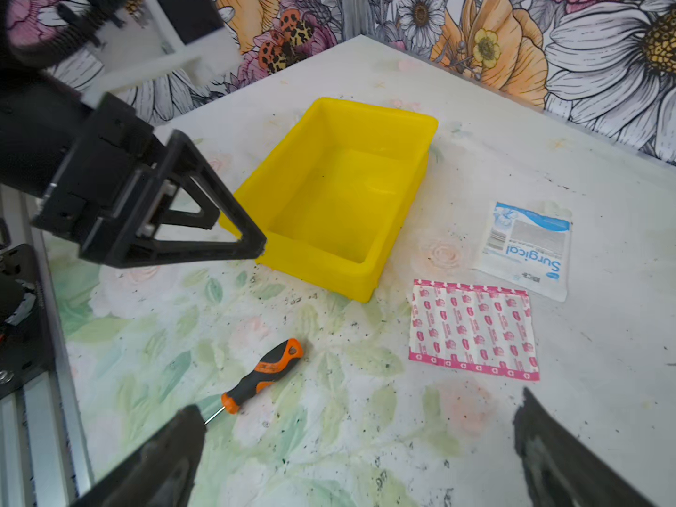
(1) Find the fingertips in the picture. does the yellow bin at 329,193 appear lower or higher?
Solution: higher
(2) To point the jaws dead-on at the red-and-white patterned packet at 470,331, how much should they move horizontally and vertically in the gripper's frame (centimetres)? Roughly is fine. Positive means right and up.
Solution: (11, -13)
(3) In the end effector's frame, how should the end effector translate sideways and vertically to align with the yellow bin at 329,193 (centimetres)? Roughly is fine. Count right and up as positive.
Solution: (-4, -6)
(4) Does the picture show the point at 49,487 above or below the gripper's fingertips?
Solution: below
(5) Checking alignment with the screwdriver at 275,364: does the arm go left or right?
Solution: left
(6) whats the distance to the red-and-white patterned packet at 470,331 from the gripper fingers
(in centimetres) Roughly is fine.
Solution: 25
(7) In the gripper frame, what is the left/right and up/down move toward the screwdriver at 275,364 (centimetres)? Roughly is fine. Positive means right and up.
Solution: (-7, -14)
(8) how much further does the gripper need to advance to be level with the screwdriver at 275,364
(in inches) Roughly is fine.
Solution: 6
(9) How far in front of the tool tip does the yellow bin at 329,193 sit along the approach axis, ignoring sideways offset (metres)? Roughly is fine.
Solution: 0.36
